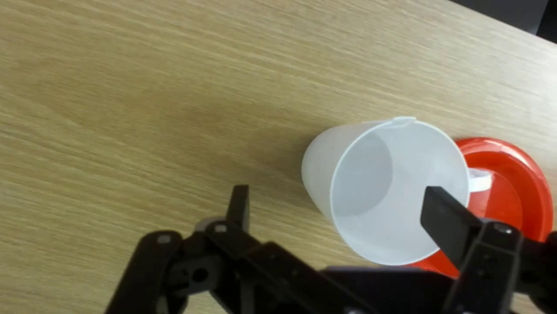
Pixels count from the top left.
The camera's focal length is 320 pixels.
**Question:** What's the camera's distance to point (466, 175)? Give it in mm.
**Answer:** 155 millimetres, roughly.

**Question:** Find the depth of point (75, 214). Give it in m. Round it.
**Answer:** 0.22 metres.

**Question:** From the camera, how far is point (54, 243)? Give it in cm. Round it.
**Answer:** Approximately 22 centimetres.

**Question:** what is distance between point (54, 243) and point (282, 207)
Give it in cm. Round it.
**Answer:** I'd say 16 centimetres.

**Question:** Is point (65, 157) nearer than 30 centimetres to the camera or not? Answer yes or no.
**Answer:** Yes

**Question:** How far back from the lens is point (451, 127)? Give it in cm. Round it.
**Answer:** Estimated at 25 centimetres.

